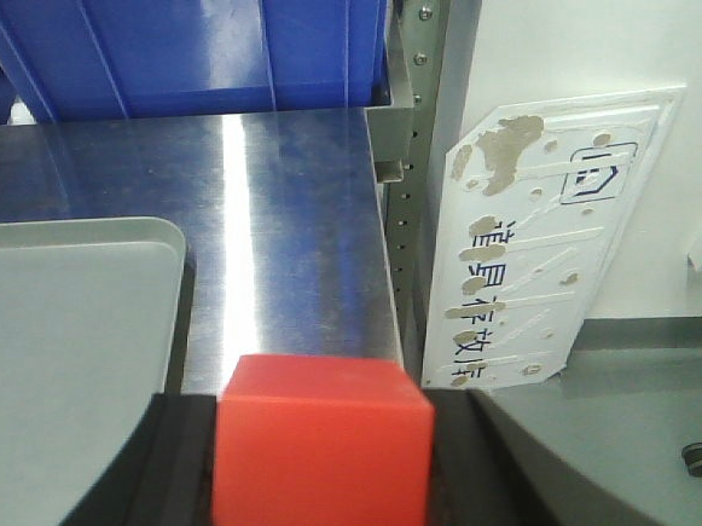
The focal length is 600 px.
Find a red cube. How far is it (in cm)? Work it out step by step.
Location: (323, 466)
Opposite edges: (214, 465), (430, 475)
Size in pixels = √((430 − 214)² + (475 − 465)²) = 216 px
Real size ≈ 3.1 cm
Distance from the camera = focal length × real size ÷ size in pixels = 600 × 3.1 ÷ 216 = 8.6 cm
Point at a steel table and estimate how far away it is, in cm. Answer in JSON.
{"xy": [291, 218], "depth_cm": 43.6}
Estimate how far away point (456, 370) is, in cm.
118.5
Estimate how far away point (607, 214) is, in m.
0.928
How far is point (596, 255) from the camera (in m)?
0.994
